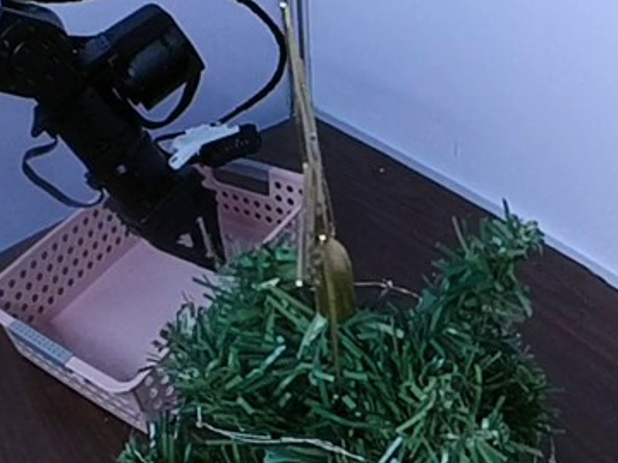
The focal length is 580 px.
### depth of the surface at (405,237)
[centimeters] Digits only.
63.2

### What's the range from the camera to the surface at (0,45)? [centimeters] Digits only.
34.5

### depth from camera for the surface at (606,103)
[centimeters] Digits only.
52.2

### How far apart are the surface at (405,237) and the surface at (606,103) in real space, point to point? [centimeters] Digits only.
25.9

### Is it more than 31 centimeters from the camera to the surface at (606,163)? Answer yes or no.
Yes

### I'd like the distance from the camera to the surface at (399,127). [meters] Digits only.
0.791

